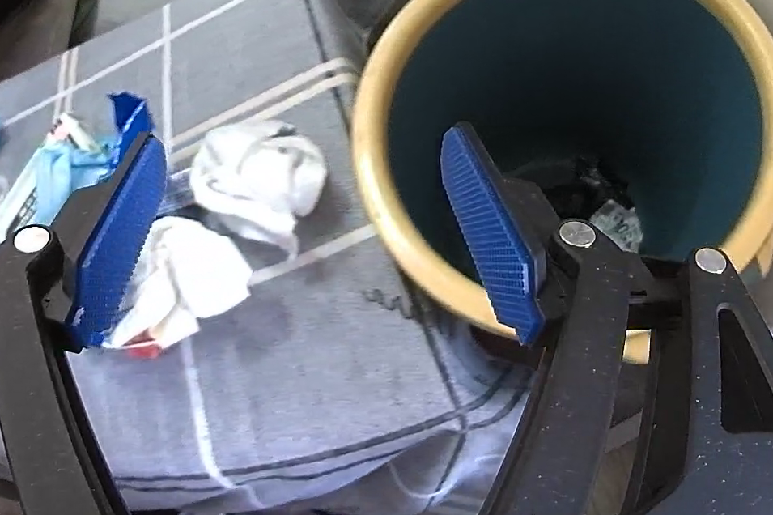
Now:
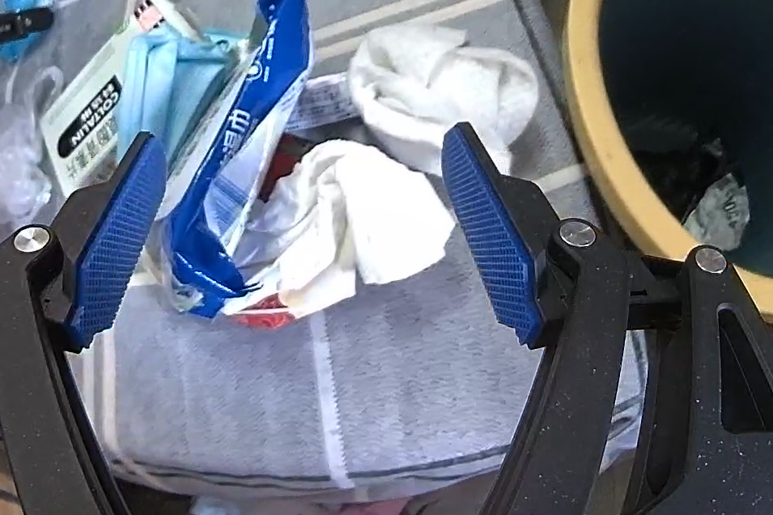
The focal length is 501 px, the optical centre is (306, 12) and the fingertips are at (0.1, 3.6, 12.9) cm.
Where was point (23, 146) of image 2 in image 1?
out of view
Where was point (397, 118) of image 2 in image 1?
[217, 197]
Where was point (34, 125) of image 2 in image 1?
out of view
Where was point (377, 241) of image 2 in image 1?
[195, 287]
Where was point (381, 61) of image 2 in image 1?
[211, 155]
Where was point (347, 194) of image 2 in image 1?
[172, 255]
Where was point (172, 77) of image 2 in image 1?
[69, 179]
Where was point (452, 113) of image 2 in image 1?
[255, 192]
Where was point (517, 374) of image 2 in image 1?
[338, 390]
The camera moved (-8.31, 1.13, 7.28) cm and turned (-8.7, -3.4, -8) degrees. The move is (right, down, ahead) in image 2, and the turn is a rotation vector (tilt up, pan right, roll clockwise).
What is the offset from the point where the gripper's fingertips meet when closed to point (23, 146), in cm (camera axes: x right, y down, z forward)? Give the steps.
Same point in image 1: out of view, so can't triangulate
Depth by eye ~ 28.7 cm
Right of the camera ~ -18.9 cm
Down from the camera ~ 8.9 cm
From the fingertips = (right, down, depth) - fingertips = (-18.9, 8.9, 28.7) - (0.1, 3.6, 12.9) = (-19.0, 5.3, 15.8) cm
Between the fingers? no
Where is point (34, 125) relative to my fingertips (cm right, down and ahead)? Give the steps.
Same point in image 1: out of view, so can't triangulate
Depth by eye ~ 30.5 cm
Right of the camera ~ -19.0 cm
Down from the camera ~ 7.8 cm
From the fingertips = (right, down, depth) - fingertips = (-19.0, 7.8, 30.5) - (0.1, 3.6, 12.9) = (-19.1, 4.2, 17.6) cm
Between the fingers? no
